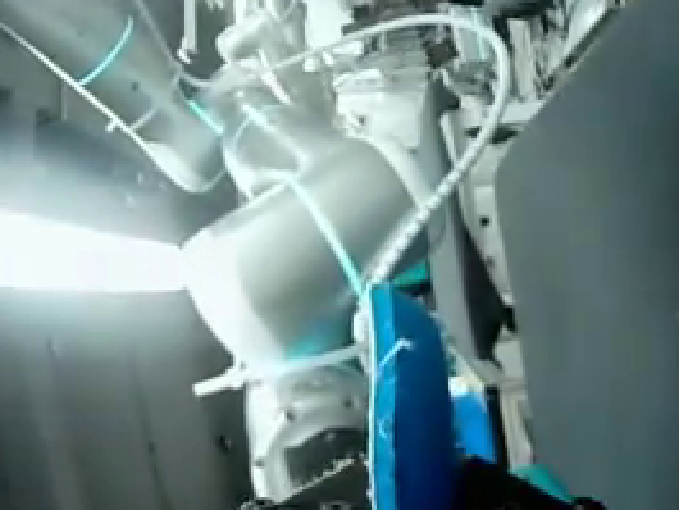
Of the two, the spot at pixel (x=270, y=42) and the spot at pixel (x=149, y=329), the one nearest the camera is the spot at pixel (x=270, y=42).
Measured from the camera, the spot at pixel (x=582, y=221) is 0.37m away.
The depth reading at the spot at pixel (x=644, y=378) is 0.29m.
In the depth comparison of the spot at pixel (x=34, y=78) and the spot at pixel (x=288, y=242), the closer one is the spot at pixel (x=288, y=242).
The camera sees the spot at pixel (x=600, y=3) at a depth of 1.46m.
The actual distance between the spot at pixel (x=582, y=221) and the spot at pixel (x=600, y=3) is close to 1.50m.
